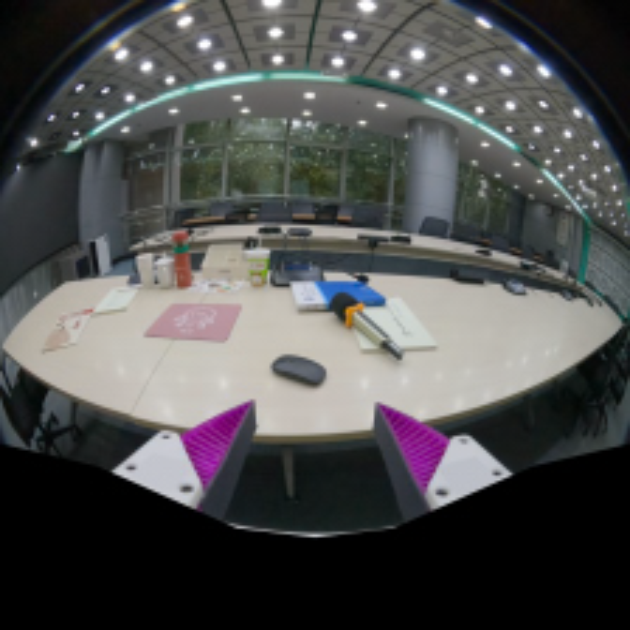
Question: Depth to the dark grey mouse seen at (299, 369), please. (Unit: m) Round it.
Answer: 0.5 m.

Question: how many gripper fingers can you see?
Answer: two fingers

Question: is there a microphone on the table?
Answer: Yes, there's a black microphone with an orange band on it.

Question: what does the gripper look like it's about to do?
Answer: probably pick up the computer mouse

